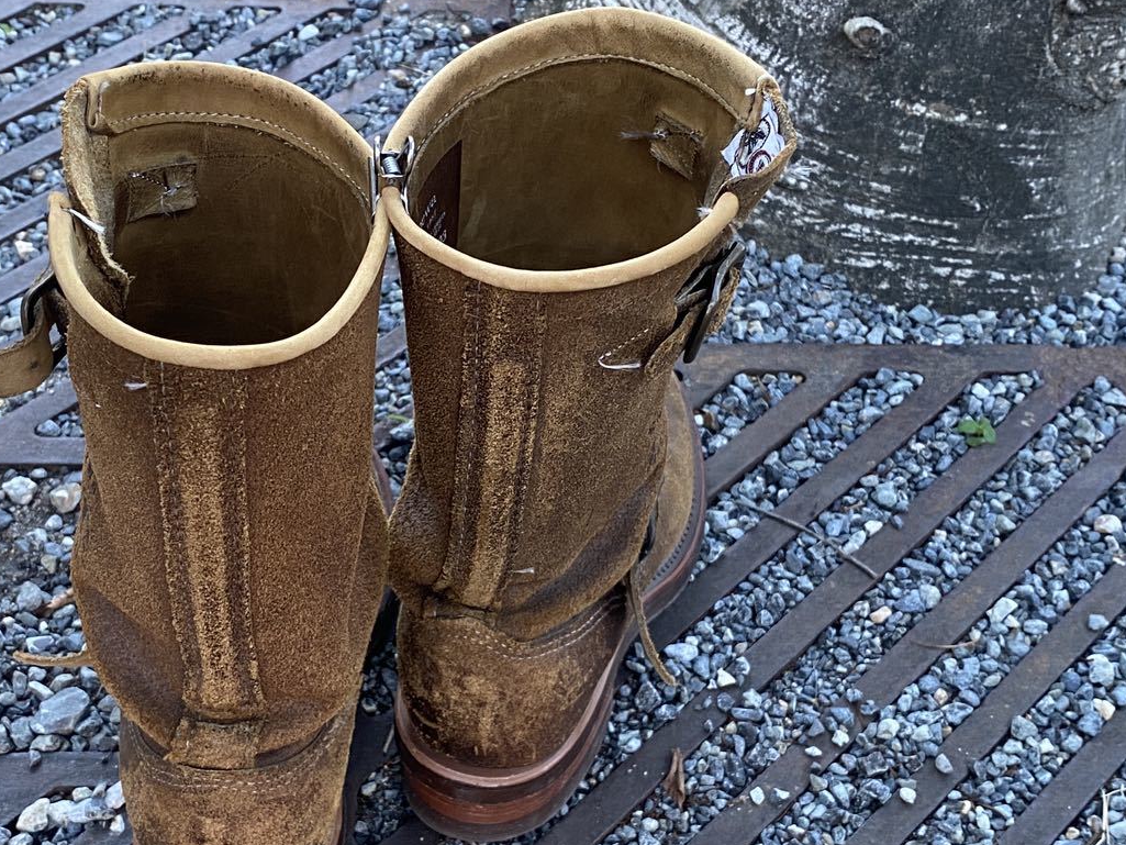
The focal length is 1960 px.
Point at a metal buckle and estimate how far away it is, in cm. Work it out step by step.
Position in the image: (713, 296)
Edge pixels: (683, 360), (736, 238)
Apparent size = sqrt((736 - 683)**2 + (360 - 238)**2) = 133 px
True size ~ 4.5 cm
Distance from the camera = focal length * true size / apparent size = 1960 * 4.5 / 133 = 66.3 cm
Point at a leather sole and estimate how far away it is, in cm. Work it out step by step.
Position in the image: (564, 768)
Edge pixels: (441, 832), (705, 491)
Apparent size = sqrt((705 - 441)**2 + (832 - 491)**2) = 431 px
True size ~ 16.7 cm
Distance from the camera = focal length * true size / apparent size = 1960 * 16.7 / 431 = 75.9 cm
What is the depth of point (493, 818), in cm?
75.6
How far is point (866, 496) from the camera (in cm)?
90.9
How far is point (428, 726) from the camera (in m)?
0.740
